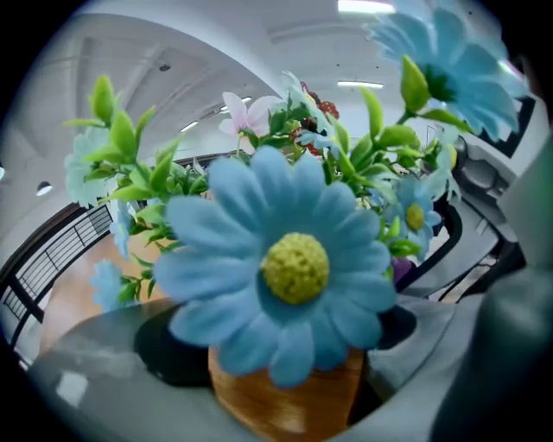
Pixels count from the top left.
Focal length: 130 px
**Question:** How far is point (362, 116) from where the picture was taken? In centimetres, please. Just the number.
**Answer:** 309

